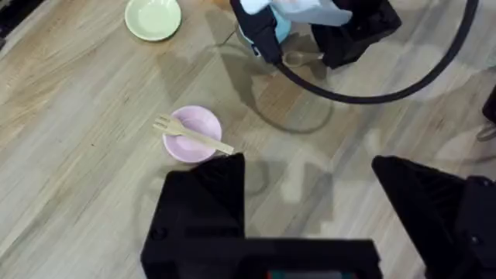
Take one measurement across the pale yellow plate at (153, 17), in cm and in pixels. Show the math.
Real span: about 8.0 cm
Edges: (125, 20), (181, 20)
Apparent span = 181 - 125 = 56 px
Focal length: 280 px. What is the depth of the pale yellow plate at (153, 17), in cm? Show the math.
Depth = focal length * real span / apparent span = 280 * 8.0 / 56 = 40.0 cm
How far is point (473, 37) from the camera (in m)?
0.460
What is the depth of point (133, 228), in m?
0.367
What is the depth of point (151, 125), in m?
0.392
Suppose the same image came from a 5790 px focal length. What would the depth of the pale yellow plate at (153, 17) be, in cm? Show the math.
Depth = focal length * real span / apparent span = 5790 * 8.0 / 56 = 827.1 cm
